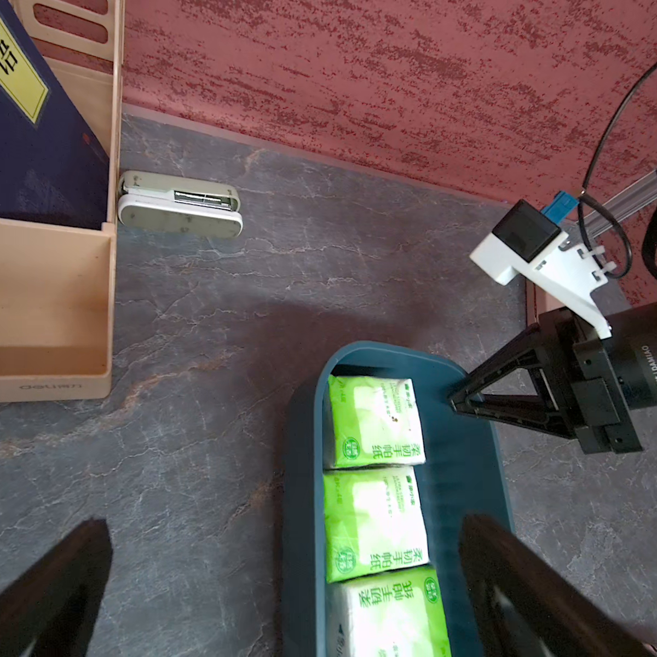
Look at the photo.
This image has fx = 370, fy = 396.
If paint floods the photo upward from the bottom, does the green-and-white packet seen at 383,610 stay clear of it longer than the green packet seen at 372,507?
Options: yes | no
=> no
Plotting raw top-origin pixel (x, y) centers on a standard y-up chart, which point sits nearer the chart's top, the green packet seen at 372,507 or the green-and-white packet seen at 383,610?
Options: the green packet | the green-and-white packet
=> the green-and-white packet
